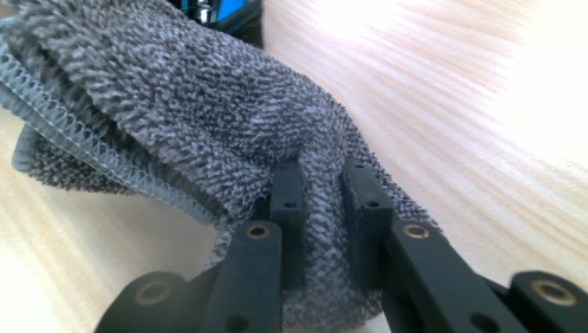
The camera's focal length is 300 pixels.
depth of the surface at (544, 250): 12 cm.
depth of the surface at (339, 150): 10 cm.
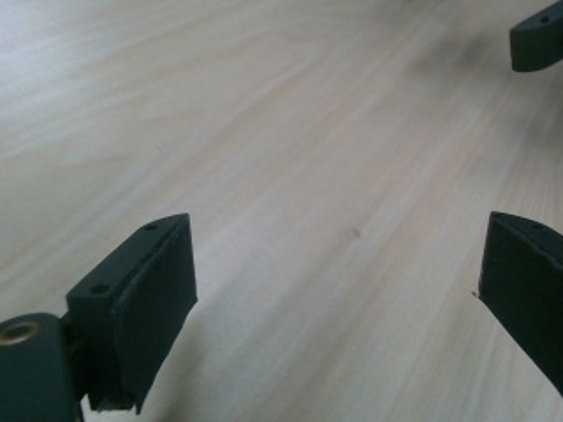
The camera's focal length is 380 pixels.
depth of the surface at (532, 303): 8 cm.
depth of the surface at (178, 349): 12 cm.
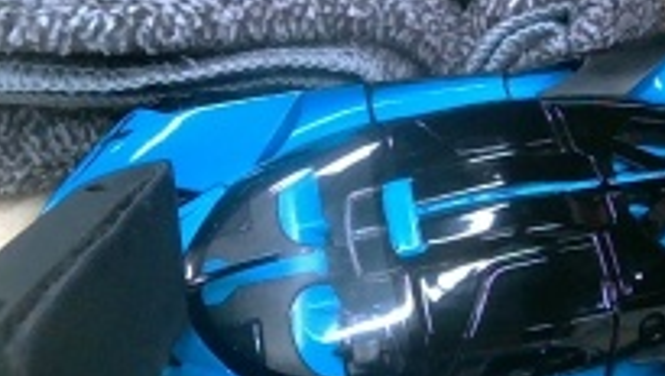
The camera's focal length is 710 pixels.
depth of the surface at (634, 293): 9 cm.
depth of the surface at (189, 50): 11 cm.
